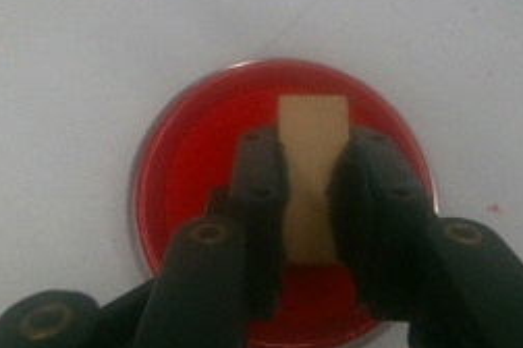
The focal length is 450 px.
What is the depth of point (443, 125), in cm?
14.0
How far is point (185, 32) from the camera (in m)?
0.143
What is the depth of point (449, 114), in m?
0.142
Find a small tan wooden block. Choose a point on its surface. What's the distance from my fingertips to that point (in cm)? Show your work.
Where the fingertips would meet: pixel (308, 185), depth ≈ 11.2 cm
Small tan wooden block: pixel (312, 114), depth ≈ 9.5 cm
Ahead = object depth − fingertip depth = 9.5 − 11.2 = -1.7 cm
Right of the fingertips ≈ -0.1 cm
Down from the fingertips ≈ -1.6 cm
Straight-line distance = √(ahead² + right² + down²) = √((-1.7)² + (-0.1)² + (-1.6)²) = 2.3 cm
